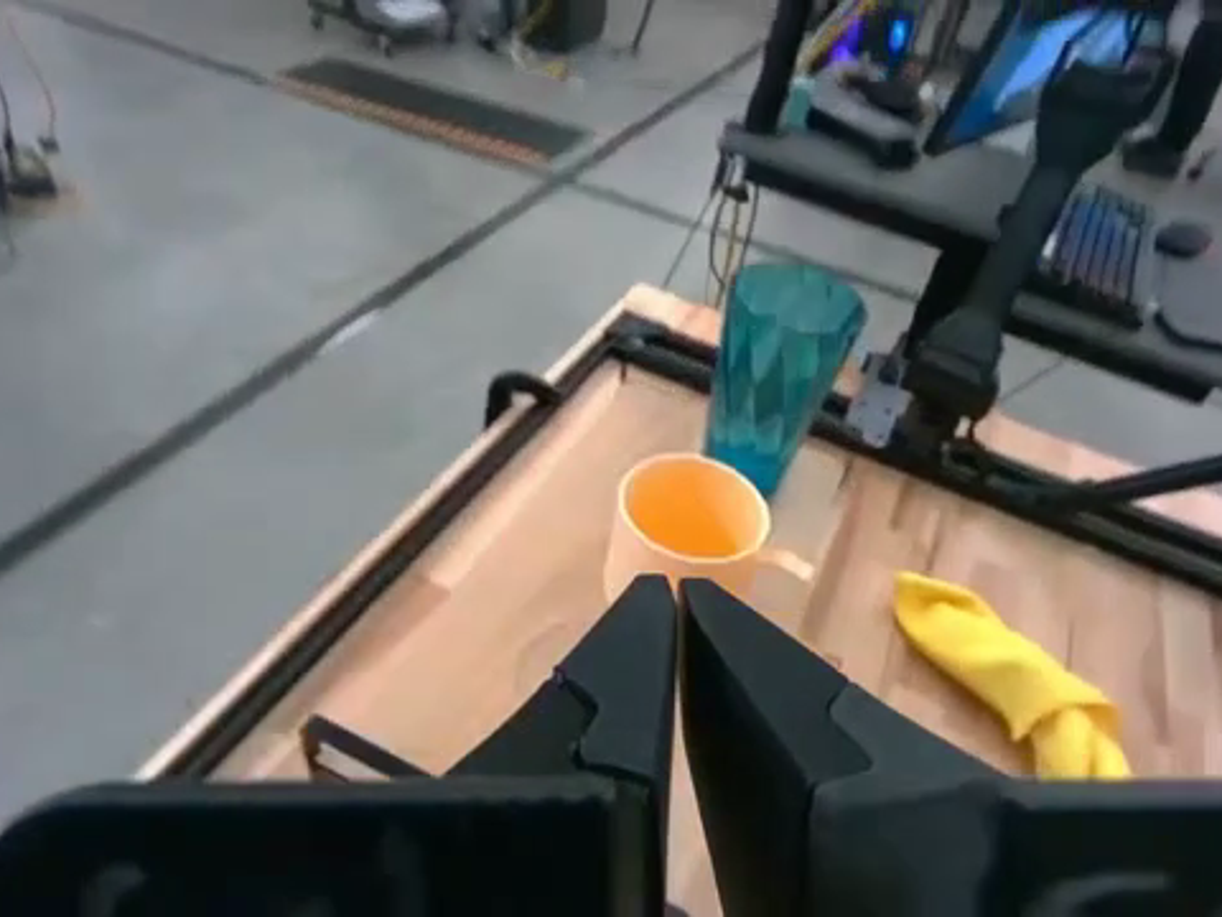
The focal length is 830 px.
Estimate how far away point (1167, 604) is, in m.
0.790
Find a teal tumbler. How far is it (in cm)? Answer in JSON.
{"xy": [793, 317], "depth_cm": 62.3}
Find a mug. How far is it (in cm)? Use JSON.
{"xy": [691, 510], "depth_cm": 55.0}
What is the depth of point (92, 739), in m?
1.435
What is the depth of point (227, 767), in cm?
55.9
